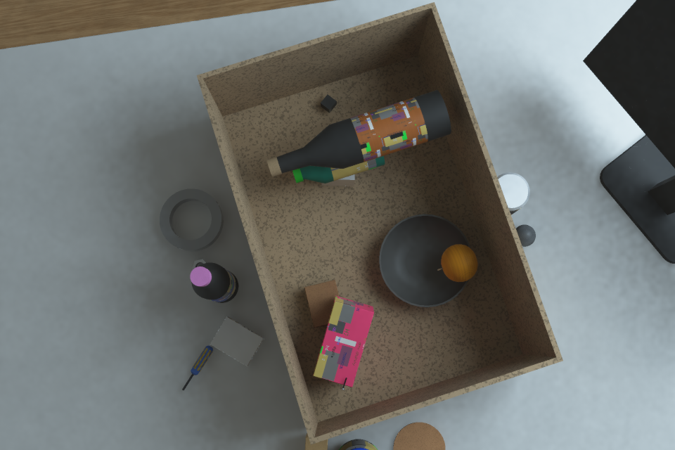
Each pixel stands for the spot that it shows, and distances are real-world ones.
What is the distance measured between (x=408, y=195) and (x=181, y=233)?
1.383 feet

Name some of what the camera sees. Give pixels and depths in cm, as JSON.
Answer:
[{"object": "screwdriver", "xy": [200, 363], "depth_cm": 138.8}]

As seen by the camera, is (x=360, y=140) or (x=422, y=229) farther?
(x=422, y=229)

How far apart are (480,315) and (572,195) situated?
282 mm

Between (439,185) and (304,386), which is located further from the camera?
(439,185)

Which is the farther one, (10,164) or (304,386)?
(10,164)

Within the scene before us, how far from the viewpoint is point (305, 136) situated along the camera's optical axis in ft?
4.788

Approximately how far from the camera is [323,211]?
143.9 cm

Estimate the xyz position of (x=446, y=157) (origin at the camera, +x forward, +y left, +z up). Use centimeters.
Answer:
(145.4, -20.1, 12.5)

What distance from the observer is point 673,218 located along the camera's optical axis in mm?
1431

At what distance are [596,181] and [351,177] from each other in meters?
0.458

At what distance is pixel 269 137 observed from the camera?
1.459 meters

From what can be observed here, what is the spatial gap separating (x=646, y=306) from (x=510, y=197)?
0.343 meters

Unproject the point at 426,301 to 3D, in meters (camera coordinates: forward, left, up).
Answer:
(1.392, -0.158, -0.135)

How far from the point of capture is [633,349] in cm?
140.7

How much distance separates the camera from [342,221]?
1437mm

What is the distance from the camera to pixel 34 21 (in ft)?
8.035

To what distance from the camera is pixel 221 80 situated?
128.4cm
